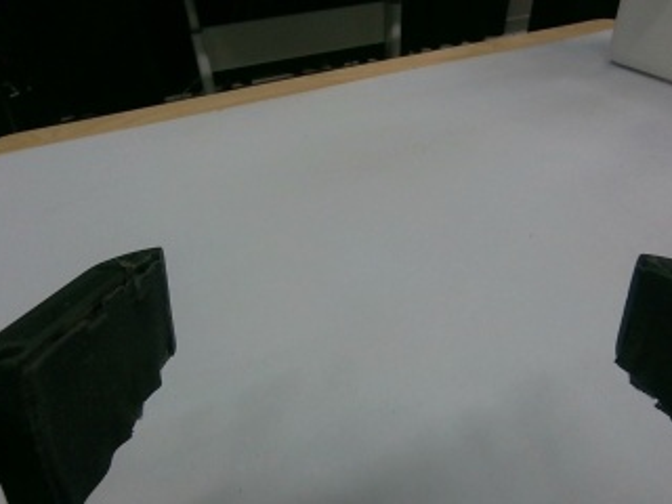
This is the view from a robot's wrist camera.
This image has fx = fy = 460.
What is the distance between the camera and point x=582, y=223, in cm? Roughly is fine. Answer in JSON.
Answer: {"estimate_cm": 25}
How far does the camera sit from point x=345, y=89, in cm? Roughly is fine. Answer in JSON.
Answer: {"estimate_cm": 43}
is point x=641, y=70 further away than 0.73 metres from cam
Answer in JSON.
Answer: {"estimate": false}
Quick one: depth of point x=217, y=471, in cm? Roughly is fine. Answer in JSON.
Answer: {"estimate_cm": 16}
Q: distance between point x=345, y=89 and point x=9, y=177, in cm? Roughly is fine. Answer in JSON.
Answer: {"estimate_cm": 28}
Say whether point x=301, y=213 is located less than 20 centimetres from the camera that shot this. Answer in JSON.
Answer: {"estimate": false}
